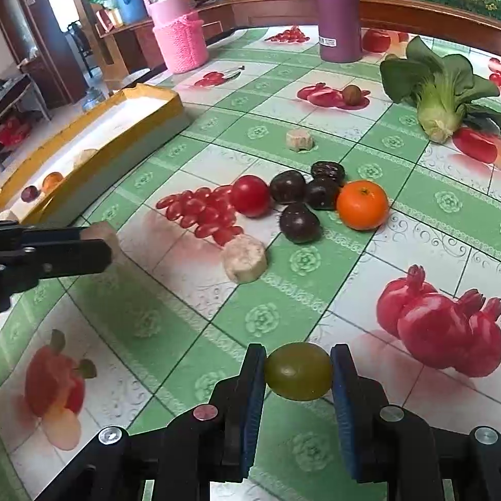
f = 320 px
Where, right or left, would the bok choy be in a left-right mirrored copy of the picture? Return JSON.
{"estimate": "left"}
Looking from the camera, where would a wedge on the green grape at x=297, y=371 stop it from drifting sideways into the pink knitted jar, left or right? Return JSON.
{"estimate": "left"}
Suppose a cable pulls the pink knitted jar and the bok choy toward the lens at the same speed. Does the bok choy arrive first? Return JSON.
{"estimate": "yes"}
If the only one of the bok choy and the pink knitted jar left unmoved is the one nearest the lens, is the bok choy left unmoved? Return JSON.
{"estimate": "yes"}
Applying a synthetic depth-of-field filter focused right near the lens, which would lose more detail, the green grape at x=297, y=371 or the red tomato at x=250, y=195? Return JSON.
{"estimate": "the red tomato"}
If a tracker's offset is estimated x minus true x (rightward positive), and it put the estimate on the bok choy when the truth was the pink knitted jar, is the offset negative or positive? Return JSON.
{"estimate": "positive"}
